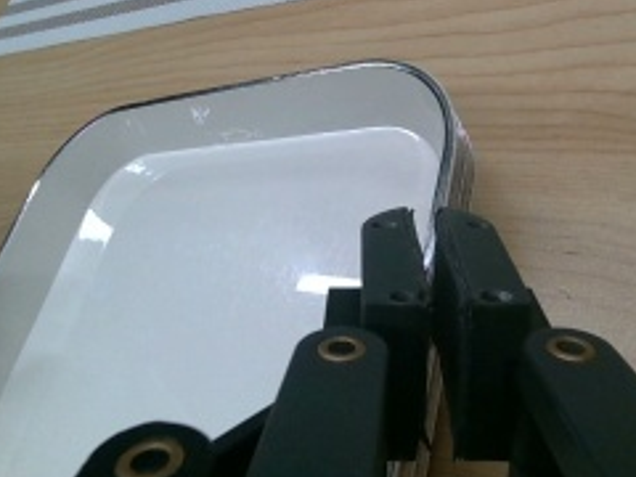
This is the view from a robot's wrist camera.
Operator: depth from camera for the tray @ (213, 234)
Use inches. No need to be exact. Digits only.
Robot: 7
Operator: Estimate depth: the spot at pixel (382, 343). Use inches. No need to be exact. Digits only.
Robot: 3
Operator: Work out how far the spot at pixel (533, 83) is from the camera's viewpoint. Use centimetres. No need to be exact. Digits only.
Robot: 16
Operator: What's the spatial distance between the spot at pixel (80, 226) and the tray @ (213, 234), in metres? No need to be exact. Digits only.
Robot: 0.06
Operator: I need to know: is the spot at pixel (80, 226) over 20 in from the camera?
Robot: no
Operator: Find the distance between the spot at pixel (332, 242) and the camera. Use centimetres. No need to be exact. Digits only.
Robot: 16
